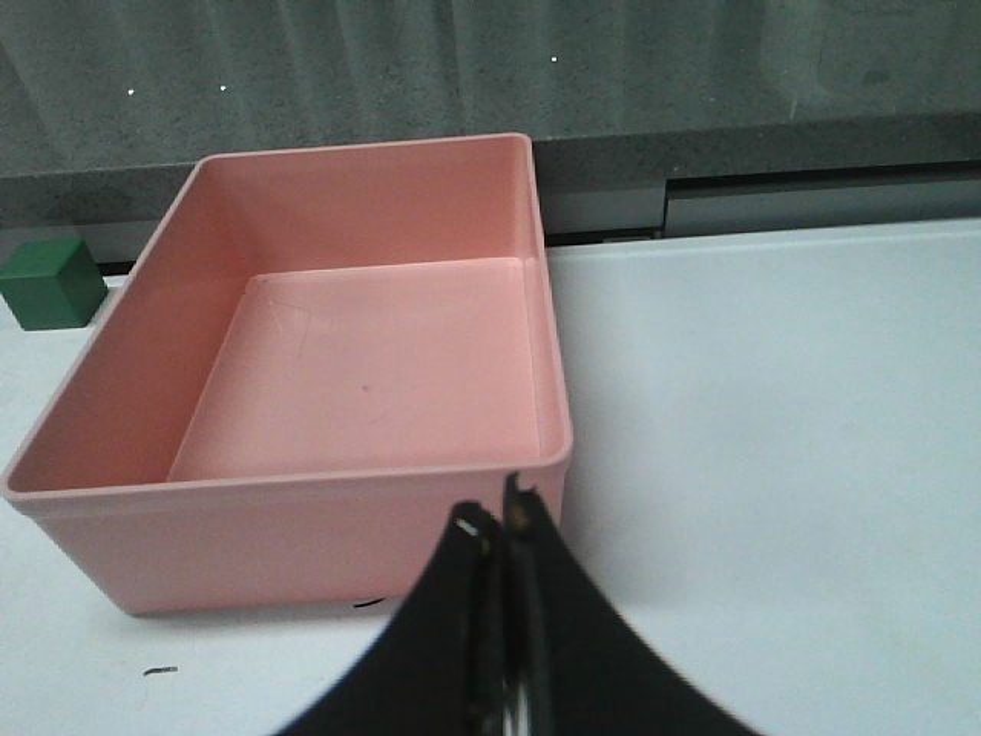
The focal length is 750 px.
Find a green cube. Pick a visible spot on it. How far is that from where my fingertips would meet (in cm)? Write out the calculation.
Where the fingertips would meet: at (504, 557), depth ~ 11.7 cm
Green cube: at (52, 287), depth ~ 54.4 cm
Ahead = object depth - fingertip depth = 54.4 - 11.7 = 42.7 cm
Right of the fingertips ~ -31.2 cm
Down from the fingertips ~ -7.7 cm
Straight-line distance = sqrt(ahead**2 + right**2 + down**2) = sqrt(42.7**2 + (-31.2)**2 + (-7.7)**2) = 53.4 cm
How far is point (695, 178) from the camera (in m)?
0.587
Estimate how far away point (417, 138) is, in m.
0.565
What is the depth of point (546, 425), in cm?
39.3
